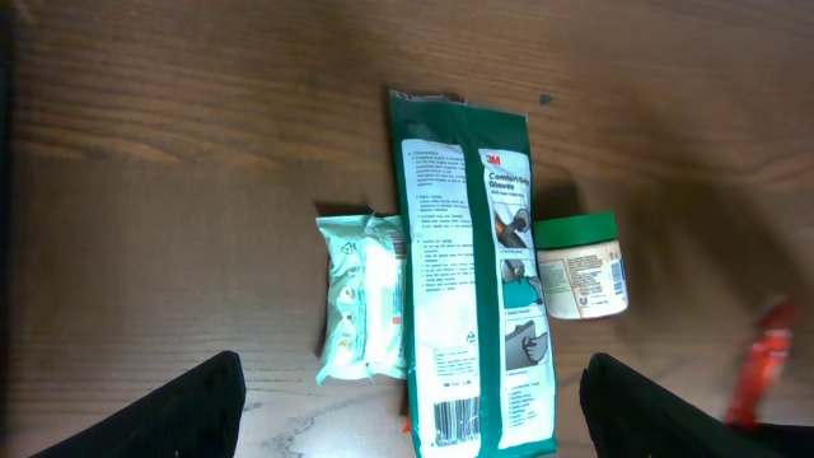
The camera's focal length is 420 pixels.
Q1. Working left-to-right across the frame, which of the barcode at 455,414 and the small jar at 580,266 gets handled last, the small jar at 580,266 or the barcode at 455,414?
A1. the small jar

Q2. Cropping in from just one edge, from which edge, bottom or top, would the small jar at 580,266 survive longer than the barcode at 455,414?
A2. bottom

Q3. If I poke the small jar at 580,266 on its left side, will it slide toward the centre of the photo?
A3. no

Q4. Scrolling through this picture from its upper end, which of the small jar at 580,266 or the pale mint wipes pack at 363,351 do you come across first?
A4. the small jar

